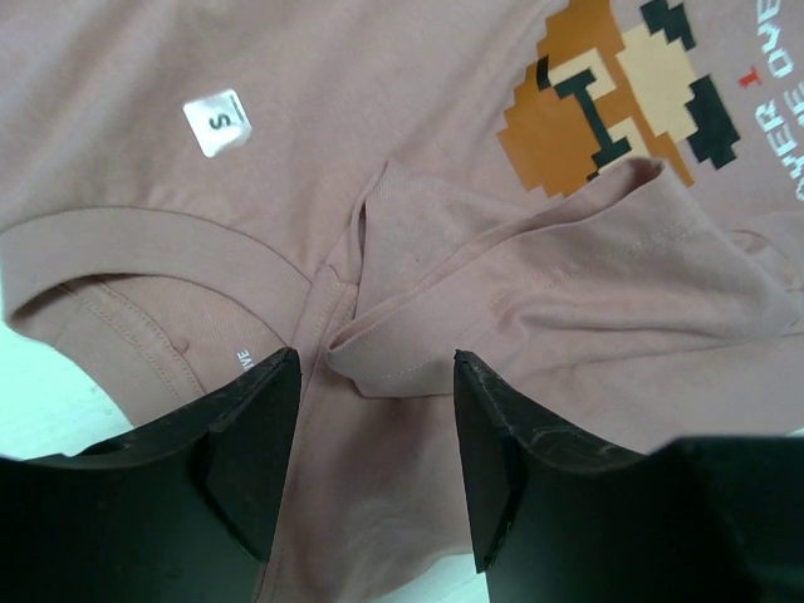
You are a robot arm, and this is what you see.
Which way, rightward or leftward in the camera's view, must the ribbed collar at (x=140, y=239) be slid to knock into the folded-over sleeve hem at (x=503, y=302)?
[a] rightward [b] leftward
a
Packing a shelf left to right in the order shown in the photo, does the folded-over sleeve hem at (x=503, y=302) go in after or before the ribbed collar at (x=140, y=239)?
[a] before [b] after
b
